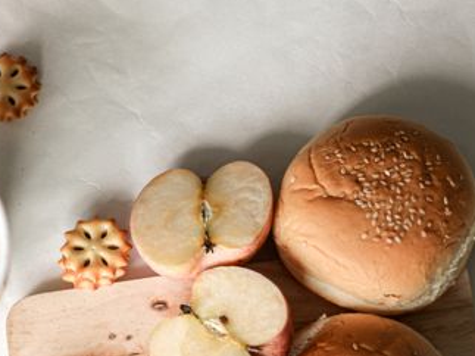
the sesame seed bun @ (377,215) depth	65.4 centimetres
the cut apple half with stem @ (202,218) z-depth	67.6 centimetres
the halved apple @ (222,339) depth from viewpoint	65.4 centimetres
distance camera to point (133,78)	72.9 centimetres
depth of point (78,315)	70.2 centimetres
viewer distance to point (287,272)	69.4 centimetres
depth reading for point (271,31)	73.1 centimetres
